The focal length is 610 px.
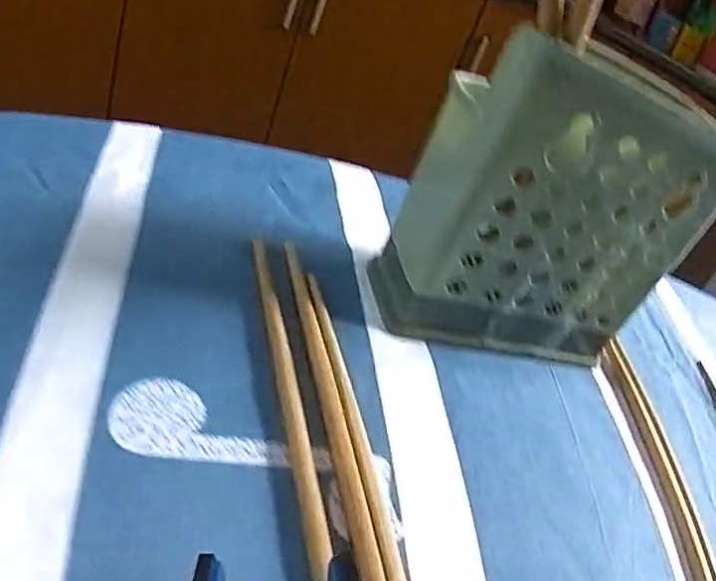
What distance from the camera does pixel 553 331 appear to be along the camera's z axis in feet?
0.93

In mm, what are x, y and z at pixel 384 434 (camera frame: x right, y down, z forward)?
(10, 51, 215)

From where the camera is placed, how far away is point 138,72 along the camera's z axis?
1243mm

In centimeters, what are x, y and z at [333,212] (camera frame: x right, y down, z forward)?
(-1.2, -4.2, 32.7)

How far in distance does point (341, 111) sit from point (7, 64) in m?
0.77

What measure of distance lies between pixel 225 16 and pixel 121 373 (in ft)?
3.94

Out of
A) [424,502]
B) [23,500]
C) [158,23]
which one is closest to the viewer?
[23,500]

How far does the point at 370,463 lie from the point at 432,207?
109 mm

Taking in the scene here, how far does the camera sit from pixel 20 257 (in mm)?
221

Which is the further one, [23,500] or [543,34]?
[543,34]

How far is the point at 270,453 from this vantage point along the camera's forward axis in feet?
0.62

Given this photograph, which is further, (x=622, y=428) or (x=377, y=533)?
(x=622, y=428)

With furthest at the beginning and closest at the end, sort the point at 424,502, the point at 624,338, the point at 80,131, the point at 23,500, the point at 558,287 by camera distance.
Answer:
the point at 624,338 → the point at 80,131 → the point at 558,287 → the point at 424,502 → the point at 23,500

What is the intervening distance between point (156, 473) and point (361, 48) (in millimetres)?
1283

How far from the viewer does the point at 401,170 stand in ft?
4.98

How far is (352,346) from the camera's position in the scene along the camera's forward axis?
247 millimetres

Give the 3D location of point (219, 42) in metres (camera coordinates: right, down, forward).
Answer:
(-0.279, -0.554, 1.236)

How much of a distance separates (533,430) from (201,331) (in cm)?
14.2

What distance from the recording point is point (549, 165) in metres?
0.22

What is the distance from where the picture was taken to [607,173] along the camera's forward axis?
8.76 inches

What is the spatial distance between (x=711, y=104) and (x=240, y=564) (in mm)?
1779

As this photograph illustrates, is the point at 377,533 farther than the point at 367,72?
No

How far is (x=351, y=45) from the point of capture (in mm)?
1289
